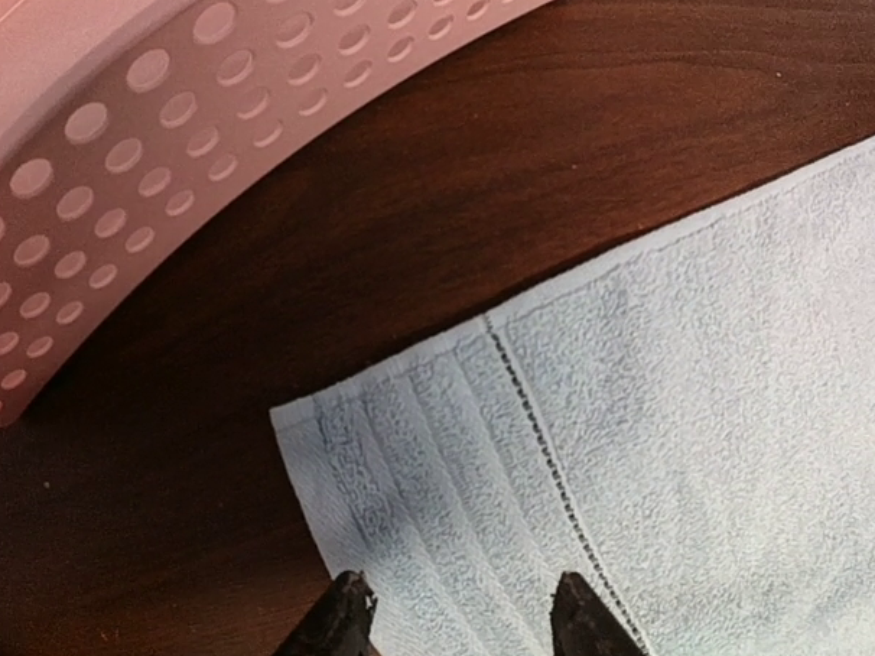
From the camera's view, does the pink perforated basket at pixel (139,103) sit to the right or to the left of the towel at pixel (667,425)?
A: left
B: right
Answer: A: left
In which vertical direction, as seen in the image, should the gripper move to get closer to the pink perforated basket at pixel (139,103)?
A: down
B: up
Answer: B: up
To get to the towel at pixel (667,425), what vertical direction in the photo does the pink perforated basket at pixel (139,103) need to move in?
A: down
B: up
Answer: A: down
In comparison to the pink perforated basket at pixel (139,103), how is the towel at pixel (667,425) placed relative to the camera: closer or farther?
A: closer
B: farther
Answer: B: farther
